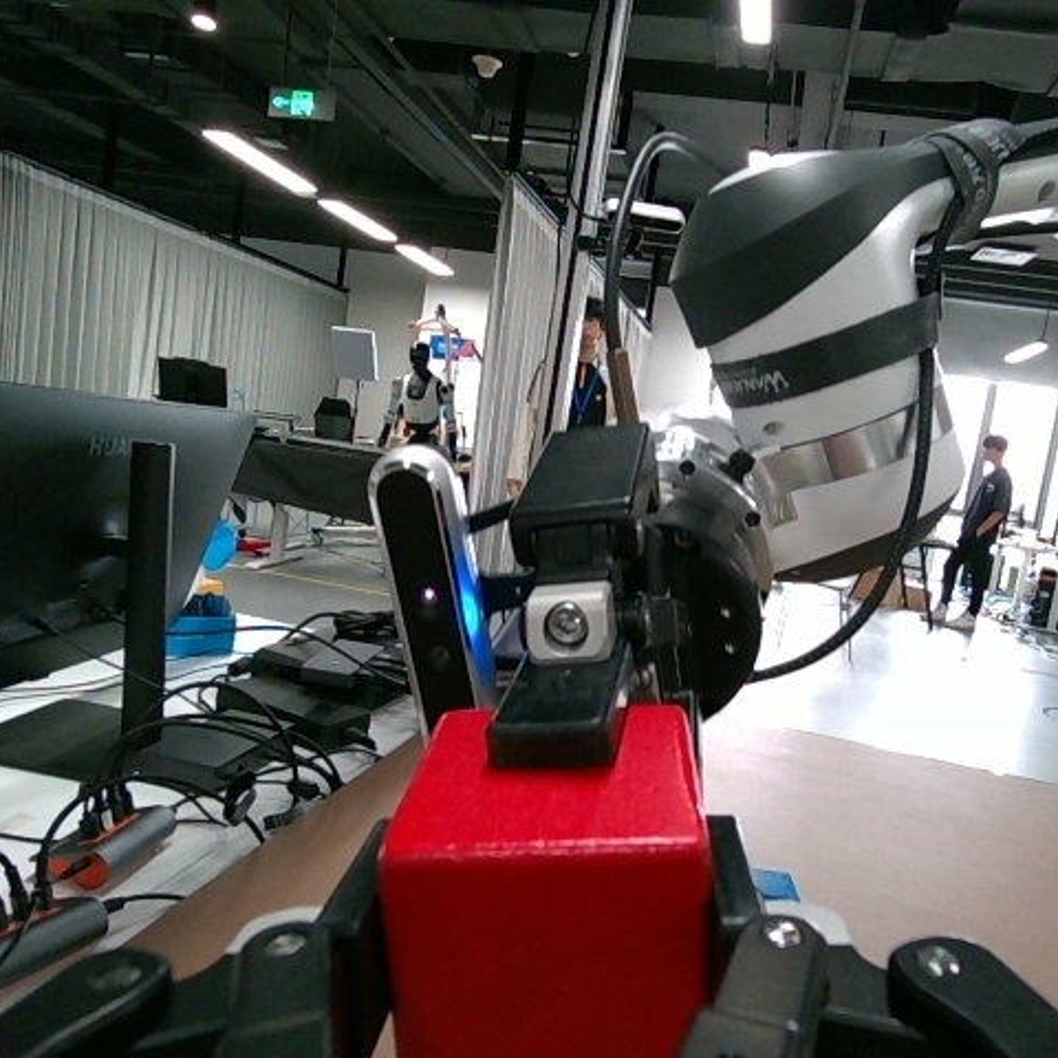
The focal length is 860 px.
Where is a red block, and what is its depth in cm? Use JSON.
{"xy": [545, 893], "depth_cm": 12.5}
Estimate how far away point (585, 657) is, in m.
0.168
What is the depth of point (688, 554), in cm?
33.4
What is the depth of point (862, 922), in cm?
80.8
